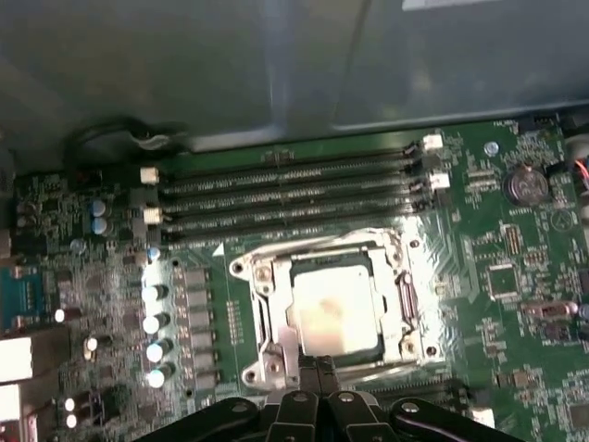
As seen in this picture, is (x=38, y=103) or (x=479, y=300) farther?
(x=479, y=300)

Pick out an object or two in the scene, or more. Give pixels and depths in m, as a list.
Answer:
- cpu cover (407, 304): 0.186 m

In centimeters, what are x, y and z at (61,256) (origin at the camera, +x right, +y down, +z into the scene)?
(-12.2, 1.8, 19.0)

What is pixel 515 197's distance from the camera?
0.20 m

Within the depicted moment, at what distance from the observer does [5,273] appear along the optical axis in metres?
0.18

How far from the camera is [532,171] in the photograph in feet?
0.64

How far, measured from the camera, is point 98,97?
0.14 meters

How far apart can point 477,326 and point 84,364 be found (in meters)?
0.20

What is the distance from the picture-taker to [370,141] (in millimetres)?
201

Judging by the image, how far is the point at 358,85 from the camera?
15.1 cm

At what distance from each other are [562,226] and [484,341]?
0.254 ft

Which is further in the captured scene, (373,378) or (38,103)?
(373,378)

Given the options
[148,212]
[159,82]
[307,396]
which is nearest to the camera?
[307,396]

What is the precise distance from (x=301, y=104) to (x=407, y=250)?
3.62 inches

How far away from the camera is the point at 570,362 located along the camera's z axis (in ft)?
0.63

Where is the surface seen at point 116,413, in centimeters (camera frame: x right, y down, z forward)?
(-8.9, 9.6, 18.1)

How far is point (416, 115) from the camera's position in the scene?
0.624ft

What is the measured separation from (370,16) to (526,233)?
6.08 inches
